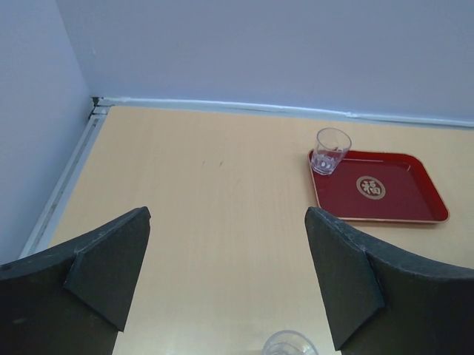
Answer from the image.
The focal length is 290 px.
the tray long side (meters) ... 0.231
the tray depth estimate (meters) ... 0.538
